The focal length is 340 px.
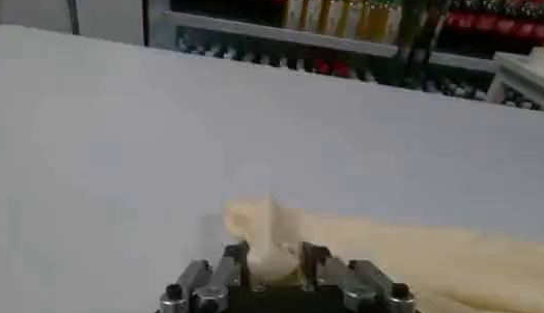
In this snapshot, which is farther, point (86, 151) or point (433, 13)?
point (433, 13)

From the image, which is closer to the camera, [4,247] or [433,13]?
[4,247]

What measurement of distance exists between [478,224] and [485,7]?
1.27m

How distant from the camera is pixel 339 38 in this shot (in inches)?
50.52

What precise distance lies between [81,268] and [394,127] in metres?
0.40

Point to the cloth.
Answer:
[270,240]

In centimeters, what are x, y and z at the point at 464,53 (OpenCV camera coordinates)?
(73.2, -39.1, 134.8)

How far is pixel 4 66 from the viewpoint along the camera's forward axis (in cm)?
43.1

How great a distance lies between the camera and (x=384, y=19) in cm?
127.9

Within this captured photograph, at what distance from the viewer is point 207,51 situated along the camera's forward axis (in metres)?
1.36

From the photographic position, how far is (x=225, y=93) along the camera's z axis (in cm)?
46.9

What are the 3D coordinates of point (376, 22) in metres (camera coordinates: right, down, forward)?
(0.380, -0.489, 1.286)

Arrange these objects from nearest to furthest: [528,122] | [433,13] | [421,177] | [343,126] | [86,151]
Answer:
[86,151] < [421,177] < [343,126] < [528,122] < [433,13]

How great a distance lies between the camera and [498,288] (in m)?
0.23

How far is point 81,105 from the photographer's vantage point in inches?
14.74

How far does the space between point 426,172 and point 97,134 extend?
1.126 feet

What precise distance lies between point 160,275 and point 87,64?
0.40 meters

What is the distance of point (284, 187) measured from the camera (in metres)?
0.30
